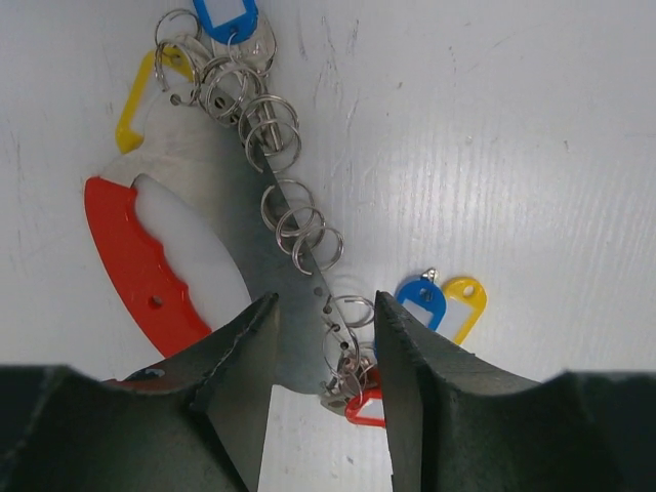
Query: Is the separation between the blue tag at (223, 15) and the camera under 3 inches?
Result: no
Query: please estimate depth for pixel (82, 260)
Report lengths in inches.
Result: 7.1 inches
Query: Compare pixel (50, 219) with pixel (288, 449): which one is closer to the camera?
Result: pixel (50, 219)
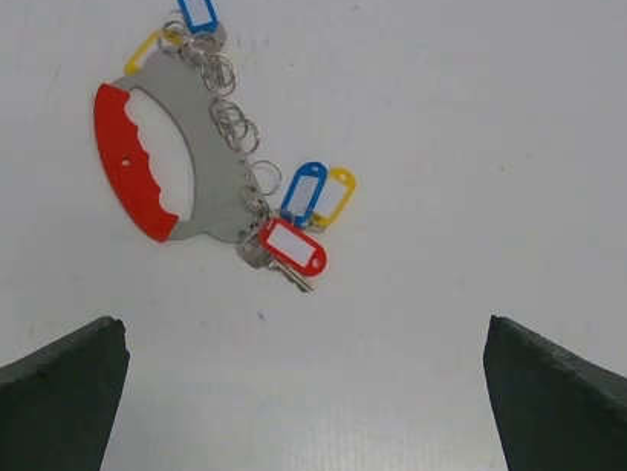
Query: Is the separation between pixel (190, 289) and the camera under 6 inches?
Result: no
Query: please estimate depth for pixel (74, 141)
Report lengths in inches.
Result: 15.2 inches
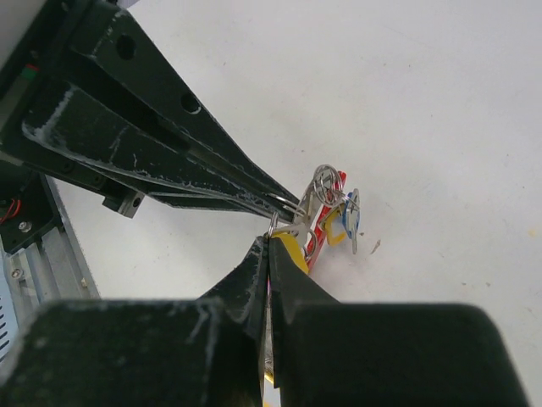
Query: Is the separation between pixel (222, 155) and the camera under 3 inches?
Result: no
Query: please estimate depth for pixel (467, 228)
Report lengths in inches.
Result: 10.6 inches
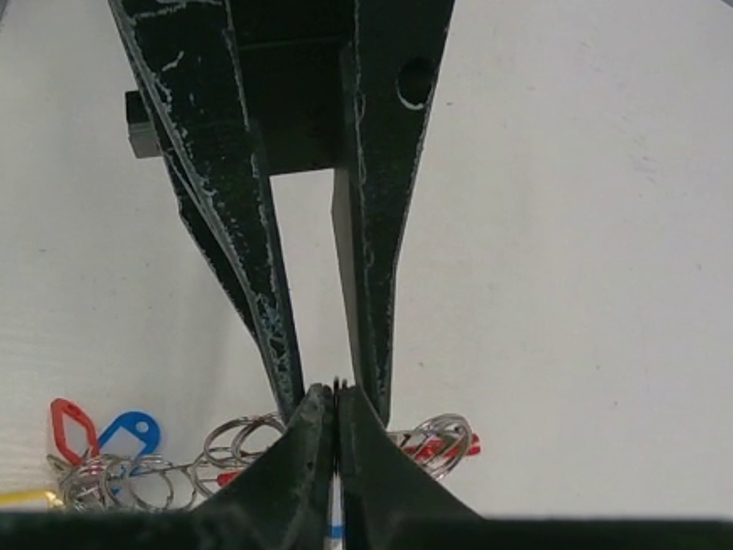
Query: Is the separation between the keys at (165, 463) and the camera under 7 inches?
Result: no
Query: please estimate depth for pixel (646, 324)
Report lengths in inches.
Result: 19.4 inches
